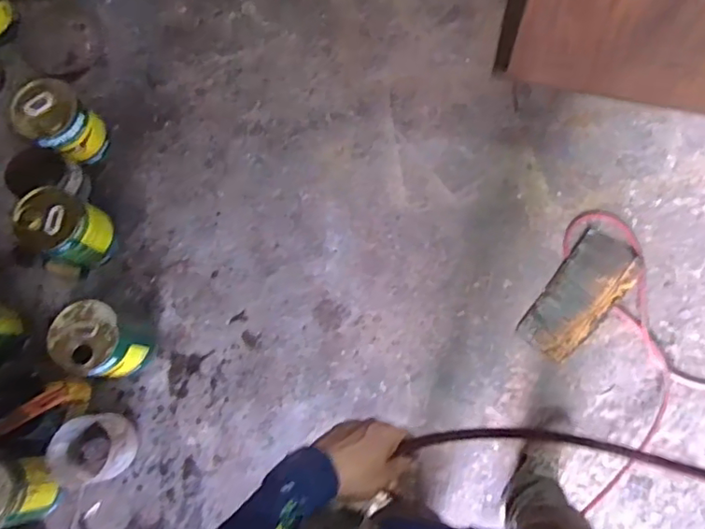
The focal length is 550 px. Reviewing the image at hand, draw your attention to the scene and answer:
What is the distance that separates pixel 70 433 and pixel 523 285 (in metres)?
1.224

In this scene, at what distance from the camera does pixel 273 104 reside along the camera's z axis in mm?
1712

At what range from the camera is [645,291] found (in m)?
1.461

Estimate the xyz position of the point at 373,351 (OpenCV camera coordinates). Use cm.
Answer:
(5.9, 23.6, 150.5)

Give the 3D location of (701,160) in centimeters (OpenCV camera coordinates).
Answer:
(101.4, -30.2, 151.8)

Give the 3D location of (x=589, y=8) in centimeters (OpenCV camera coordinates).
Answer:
(27.7, -29.8, 61.6)

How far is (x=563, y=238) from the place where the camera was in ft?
4.891

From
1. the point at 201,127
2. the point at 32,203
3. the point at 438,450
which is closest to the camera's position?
the point at 438,450

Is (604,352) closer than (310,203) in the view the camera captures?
Yes

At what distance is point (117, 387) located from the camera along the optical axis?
1577 millimetres

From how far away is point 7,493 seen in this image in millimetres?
1354

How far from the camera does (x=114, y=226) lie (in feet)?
5.355

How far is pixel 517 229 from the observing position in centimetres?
153.2

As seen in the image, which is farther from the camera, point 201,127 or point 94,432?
point 201,127

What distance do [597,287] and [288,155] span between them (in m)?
0.962

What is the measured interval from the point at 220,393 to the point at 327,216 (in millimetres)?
566

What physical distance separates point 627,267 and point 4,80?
2.029 meters

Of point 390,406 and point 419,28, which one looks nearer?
point 390,406

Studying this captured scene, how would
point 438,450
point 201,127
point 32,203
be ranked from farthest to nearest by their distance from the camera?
point 201,127, point 32,203, point 438,450

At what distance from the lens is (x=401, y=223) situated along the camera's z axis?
5.150ft

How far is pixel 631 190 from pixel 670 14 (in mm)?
1028

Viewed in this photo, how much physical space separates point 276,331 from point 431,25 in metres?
1.047

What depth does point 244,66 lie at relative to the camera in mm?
1747
